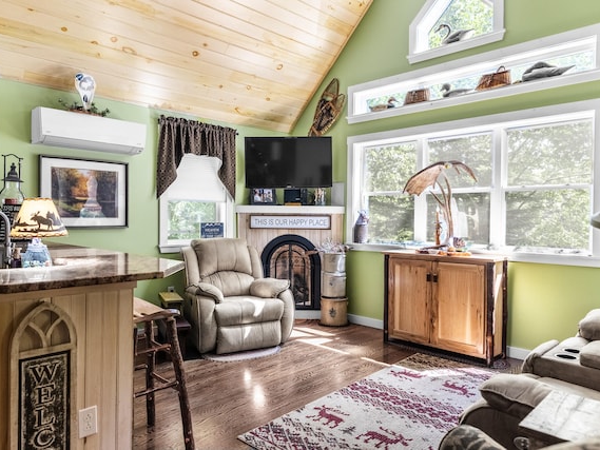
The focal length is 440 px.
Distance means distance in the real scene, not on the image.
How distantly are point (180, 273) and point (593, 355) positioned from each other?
399 centimetres

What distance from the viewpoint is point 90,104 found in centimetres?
408

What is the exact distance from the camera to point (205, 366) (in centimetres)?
375

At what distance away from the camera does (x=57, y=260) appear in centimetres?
231

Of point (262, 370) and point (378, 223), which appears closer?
point (262, 370)

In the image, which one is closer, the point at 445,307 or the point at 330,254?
the point at 445,307

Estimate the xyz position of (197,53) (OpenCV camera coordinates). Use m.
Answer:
(-1.03, -1.72, 4.42)

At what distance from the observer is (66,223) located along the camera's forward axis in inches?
161

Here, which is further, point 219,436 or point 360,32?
point 360,32

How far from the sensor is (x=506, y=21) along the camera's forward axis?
4.16m

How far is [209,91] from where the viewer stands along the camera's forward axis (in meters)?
4.90

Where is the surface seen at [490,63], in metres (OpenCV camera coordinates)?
(1.83, -1.55, 4.31)

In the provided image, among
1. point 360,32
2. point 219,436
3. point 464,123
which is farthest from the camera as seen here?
point 360,32

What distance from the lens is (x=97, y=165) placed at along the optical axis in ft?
14.1

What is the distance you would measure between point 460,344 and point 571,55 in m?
2.69

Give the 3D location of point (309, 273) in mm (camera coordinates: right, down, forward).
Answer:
(116, 600, 5493)

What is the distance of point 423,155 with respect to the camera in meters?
4.82

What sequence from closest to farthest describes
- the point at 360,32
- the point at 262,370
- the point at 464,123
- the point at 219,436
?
the point at 219,436 < the point at 262,370 < the point at 464,123 < the point at 360,32

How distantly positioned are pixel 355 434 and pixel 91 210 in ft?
10.5

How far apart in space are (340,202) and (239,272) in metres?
1.56

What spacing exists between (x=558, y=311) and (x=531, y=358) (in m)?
1.85

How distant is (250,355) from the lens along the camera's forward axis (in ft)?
13.3

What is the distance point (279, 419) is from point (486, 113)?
3.33 m
